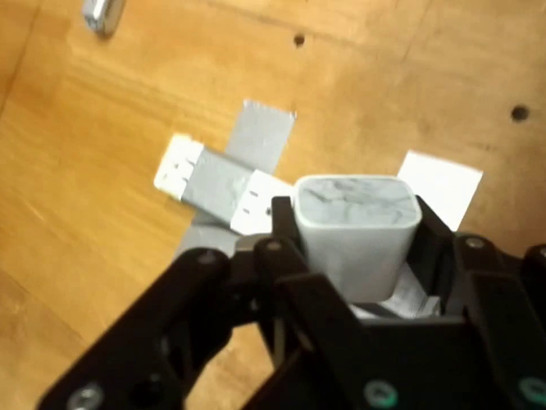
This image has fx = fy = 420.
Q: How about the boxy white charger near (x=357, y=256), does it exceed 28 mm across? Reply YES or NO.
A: YES
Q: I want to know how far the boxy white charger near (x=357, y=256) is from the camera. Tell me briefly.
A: The boxy white charger near (x=357, y=256) sits 15 cm from the camera.
